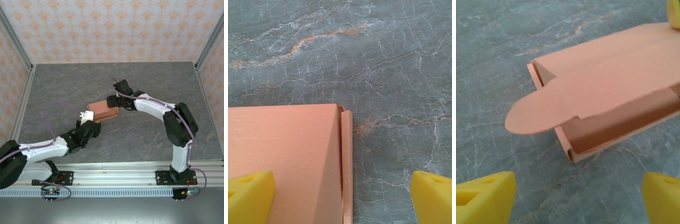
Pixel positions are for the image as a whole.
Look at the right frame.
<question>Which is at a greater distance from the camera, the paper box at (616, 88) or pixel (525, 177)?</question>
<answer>Pixel (525, 177)</answer>
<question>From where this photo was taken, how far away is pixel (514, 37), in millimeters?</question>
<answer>272mm</answer>
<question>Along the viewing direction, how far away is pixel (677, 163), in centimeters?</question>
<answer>17.2cm</answer>
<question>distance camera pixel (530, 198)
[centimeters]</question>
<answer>16.3cm</answer>
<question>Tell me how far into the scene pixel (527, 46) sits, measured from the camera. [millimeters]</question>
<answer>263mm</answer>
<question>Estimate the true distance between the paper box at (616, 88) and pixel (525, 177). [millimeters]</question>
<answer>127mm</answer>
